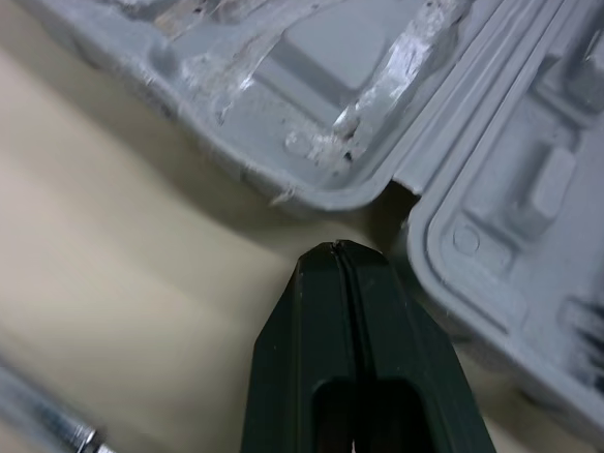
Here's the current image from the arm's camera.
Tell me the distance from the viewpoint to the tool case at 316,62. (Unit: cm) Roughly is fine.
11 cm.

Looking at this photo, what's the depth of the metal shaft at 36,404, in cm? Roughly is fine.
8 cm.

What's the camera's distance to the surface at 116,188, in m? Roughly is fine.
0.10 m.

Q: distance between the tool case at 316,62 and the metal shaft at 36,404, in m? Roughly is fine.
0.10 m.

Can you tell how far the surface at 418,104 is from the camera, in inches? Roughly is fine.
4 in.

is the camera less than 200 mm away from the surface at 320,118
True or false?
True.

